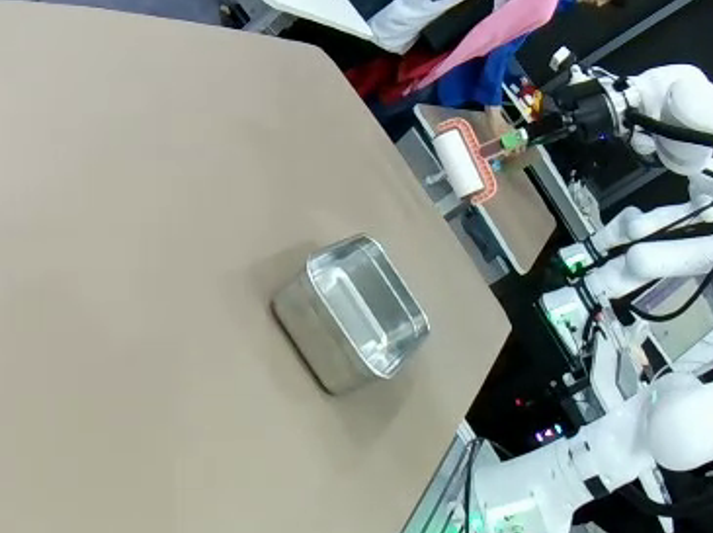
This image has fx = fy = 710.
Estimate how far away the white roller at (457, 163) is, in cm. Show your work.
Physical span ~ 10.5 cm
Edges: (443, 132), (472, 194)
Span in pixels = sqrt((472 - 443)**2 + (194 - 132)**2) = 68 px
Distance from the camera = focal length * physical span / span in pixels = 710 * 10.5 / 68 = 109.6 cm
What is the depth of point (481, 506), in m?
1.074
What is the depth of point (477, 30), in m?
1.837
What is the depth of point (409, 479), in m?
0.668
